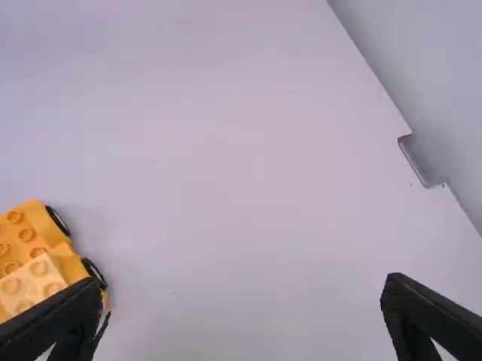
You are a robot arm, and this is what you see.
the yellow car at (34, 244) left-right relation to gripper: Left.
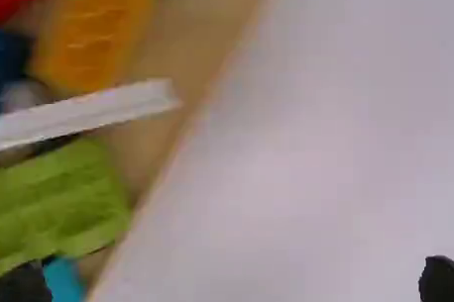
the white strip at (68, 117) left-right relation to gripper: Left.
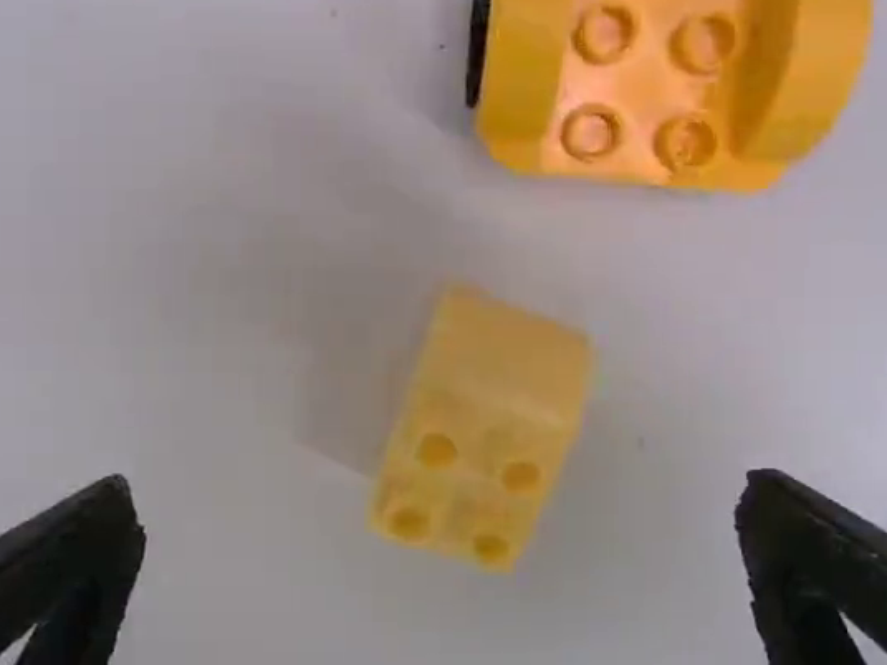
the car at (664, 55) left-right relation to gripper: Right.
